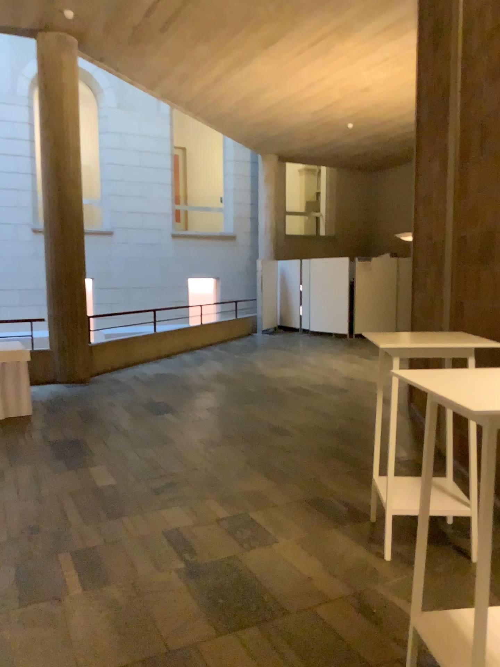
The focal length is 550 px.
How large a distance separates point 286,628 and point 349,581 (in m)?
0.48

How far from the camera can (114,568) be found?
9.36 ft

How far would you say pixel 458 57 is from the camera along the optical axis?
385 cm

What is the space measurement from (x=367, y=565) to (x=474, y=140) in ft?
9.97

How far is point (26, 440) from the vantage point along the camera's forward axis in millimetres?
4992

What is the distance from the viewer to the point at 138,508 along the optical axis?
3.57 m

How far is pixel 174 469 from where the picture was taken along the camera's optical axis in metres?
4.27

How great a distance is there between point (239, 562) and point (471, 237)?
9.56ft

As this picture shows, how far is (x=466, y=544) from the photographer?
302 cm

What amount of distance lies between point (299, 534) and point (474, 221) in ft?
8.64

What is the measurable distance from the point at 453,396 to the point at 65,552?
2375mm

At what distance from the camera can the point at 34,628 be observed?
2.38 metres

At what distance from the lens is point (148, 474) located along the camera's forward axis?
416cm

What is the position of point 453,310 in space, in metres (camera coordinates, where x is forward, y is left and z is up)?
(4.44, -1.64, 0.13)

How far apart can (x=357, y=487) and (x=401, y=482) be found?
1247 millimetres

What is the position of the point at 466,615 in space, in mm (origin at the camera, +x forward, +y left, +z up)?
(1910, -751, -997)

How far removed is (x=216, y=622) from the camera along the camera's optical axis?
95.2 inches

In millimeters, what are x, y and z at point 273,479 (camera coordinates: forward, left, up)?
(4043, -179, -1120)
